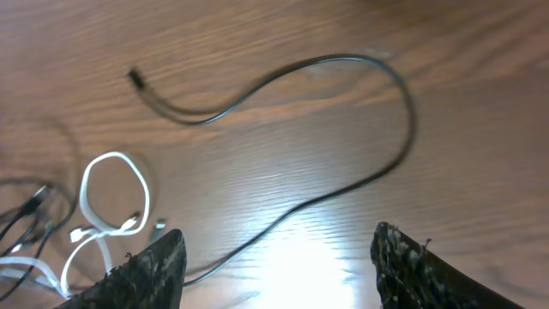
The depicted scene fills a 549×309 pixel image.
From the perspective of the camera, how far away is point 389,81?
0.889 ft

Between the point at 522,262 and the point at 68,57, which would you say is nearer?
the point at 522,262

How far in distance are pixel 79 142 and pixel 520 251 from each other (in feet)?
1.672

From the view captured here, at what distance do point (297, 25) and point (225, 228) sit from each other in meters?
0.239

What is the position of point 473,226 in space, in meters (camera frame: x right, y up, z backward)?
(0.199, -0.072, -0.271)

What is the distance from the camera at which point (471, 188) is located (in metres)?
0.267

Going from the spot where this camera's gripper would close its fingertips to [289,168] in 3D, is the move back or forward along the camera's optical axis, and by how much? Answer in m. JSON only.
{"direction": "forward", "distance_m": 0.209}

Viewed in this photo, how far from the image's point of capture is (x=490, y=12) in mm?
246

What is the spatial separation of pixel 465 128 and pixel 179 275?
0.922ft

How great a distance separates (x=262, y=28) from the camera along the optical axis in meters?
0.291

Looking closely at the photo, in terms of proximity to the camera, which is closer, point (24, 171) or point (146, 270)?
point (146, 270)

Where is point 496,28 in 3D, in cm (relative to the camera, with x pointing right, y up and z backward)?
(20.0, 11.1, -24.6)

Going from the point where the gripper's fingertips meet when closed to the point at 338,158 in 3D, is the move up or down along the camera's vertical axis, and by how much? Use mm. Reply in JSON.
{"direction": "up", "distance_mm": 29}

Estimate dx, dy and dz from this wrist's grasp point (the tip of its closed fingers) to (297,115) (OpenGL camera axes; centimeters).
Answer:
(2.7, 7.5, -20.0)

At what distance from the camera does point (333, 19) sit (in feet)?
0.902

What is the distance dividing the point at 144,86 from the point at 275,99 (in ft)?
0.525

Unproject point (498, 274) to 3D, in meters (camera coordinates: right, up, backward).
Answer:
(0.224, -0.119, -0.272)

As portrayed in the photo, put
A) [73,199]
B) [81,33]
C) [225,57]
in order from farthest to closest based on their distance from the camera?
1. [73,199]
2. [81,33]
3. [225,57]

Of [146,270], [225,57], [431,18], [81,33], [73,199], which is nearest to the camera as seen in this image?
[146,270]

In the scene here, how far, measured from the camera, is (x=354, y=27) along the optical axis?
27.1 cm

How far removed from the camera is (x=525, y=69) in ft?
0.805

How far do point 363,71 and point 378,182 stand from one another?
0.370 ft

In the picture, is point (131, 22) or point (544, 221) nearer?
point (544, 221)

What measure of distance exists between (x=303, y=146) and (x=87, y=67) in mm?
284

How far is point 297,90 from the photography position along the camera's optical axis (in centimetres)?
29.1

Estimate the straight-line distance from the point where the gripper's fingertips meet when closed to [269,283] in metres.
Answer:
0.261

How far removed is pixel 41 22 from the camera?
0.349 m
